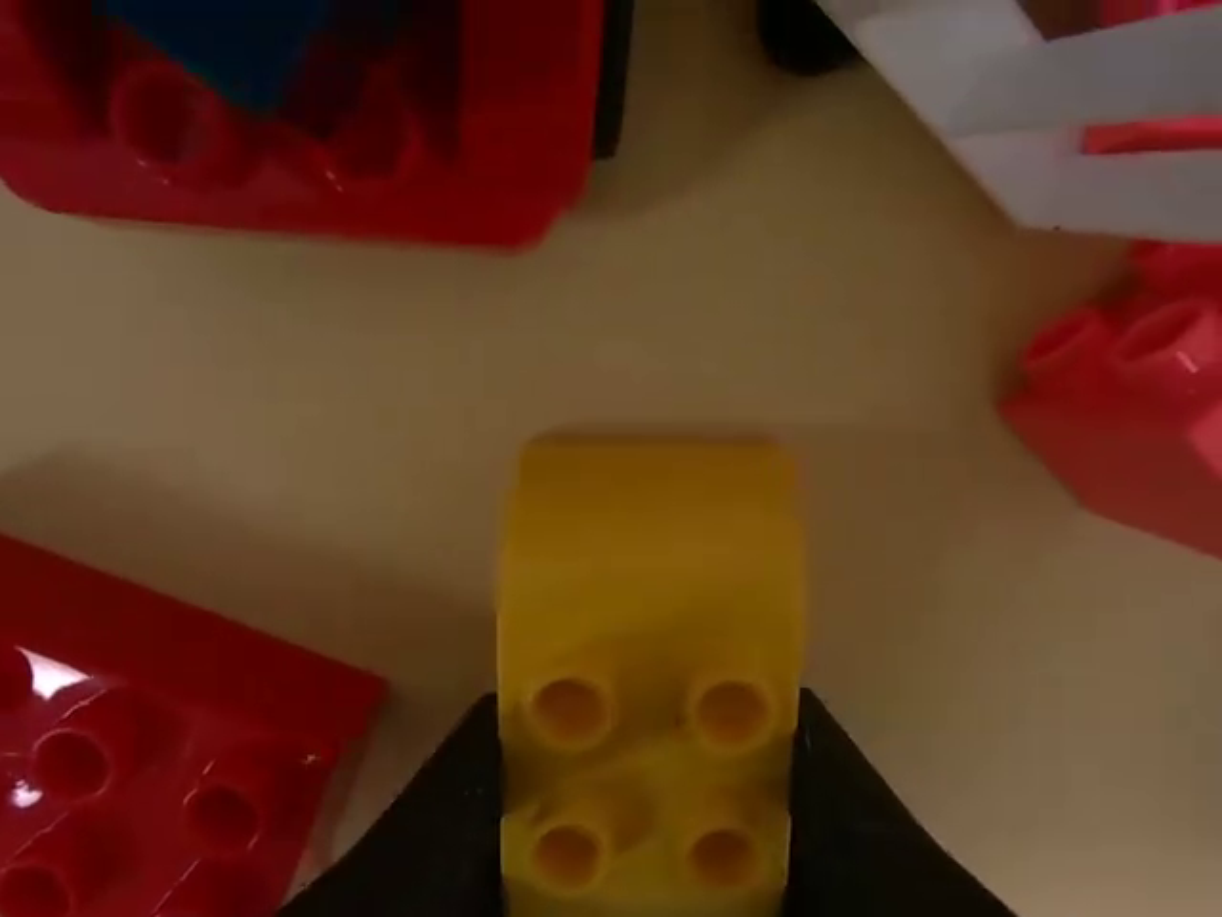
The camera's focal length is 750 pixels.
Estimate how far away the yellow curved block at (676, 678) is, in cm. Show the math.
True size ≈ 3.2 cm
Opposite edges: (499, 678), (799, 678)
Size in pixels = 799 − 499 = 300 px
Depth = focal length × true size ÷ size in pixels = 750 × 3.2 ÷ 300 = 8.0 cm
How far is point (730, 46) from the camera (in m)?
0.09
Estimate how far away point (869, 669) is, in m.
0.10
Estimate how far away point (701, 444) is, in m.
0.09
